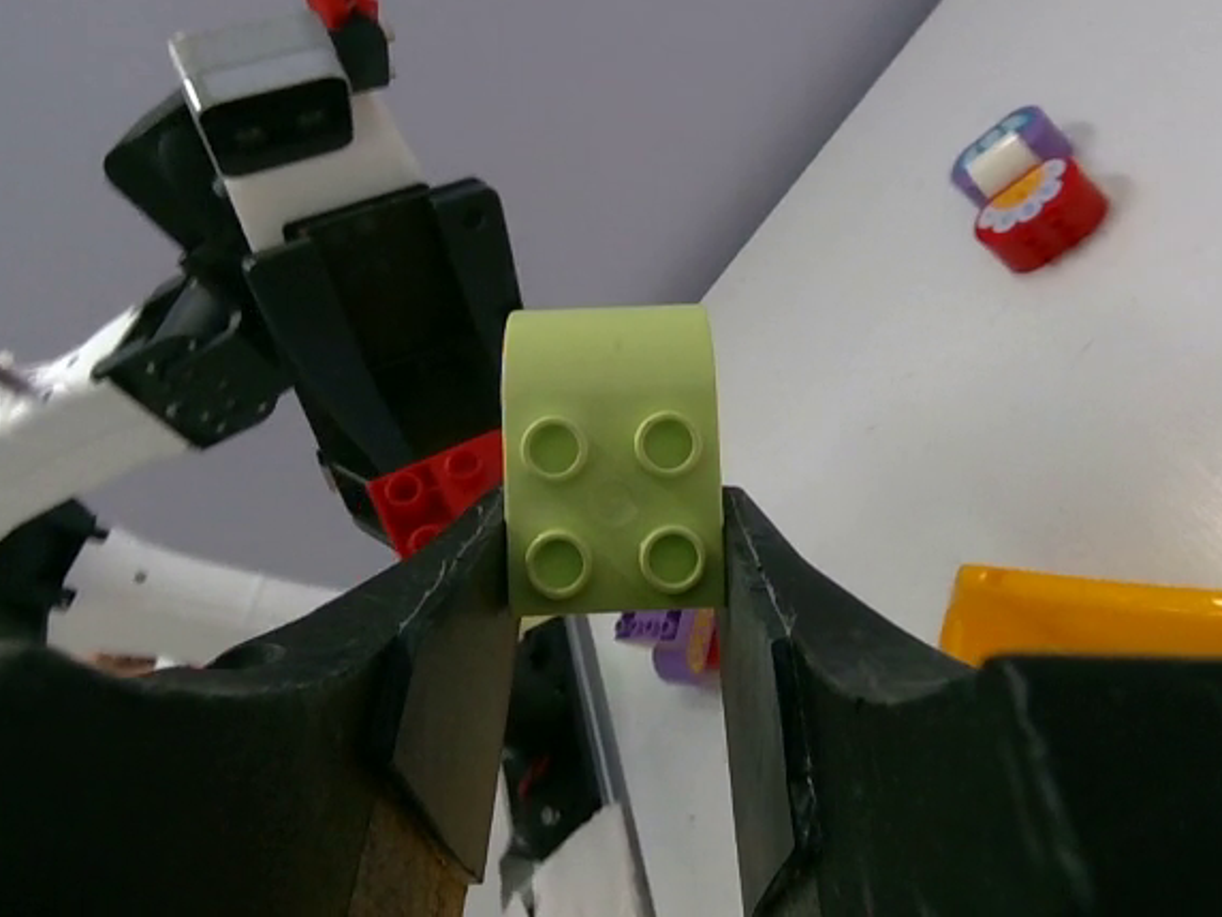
the yellow-green lego located at (607, 387) - width (centimeters): 3.1
farthest of the red lego located at (432, 490) and the yellow-green lego located at (607, 387): red lego
the yellow-green lego located at (607, 387) len (centimeters): 4.5
